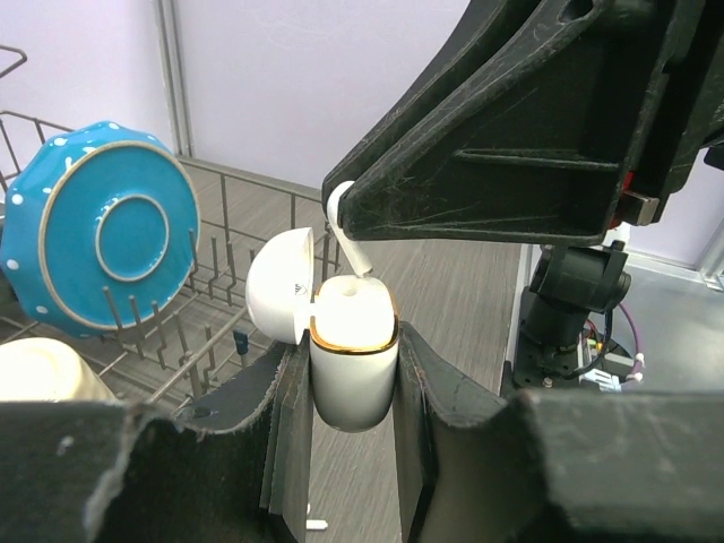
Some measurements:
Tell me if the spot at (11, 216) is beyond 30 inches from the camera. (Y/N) N
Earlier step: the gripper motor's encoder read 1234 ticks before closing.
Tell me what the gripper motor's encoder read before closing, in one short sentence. The encoder read 1234 ticks before closing.
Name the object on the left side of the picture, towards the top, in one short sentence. It is a blue dish with white polka dots, seen from its underside.
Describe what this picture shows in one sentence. Black gripper fingers hold a small white rounded container with an open lid while another black gripper grasps a thin white piece at its top, with a wire dish rack holding a blue polka-dot dish behind them.
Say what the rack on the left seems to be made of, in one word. Metal
